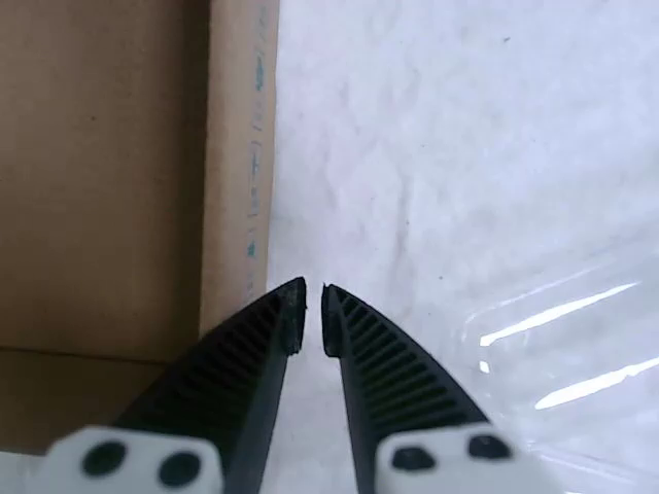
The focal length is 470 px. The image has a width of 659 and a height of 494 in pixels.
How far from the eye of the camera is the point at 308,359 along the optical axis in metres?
0.16

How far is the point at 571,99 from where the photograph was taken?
0.470 feet

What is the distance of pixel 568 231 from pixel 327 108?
0.280 feet

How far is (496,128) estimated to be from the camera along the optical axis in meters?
0.14

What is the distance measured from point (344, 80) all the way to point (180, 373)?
0.10 metres

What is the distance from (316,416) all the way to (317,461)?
0.02m

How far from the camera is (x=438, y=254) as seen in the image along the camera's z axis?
5.96 inches

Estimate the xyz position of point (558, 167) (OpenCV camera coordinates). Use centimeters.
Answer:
(7.2, -2.2, 14.5)

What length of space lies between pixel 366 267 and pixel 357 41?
0.07 metres

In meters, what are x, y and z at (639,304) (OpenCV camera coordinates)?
(0.100, 0.020, 0.148)

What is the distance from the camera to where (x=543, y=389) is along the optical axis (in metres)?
0.15

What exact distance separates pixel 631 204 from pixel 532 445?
0.276ft

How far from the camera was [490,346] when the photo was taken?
154 millimetres

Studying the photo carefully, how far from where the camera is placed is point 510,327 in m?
0.15

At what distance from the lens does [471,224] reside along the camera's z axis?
14.9cm

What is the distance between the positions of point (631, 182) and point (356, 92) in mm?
89

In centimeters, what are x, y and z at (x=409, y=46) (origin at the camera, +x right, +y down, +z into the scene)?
(2.7, -6.0, 14.6)

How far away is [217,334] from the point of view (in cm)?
10.9
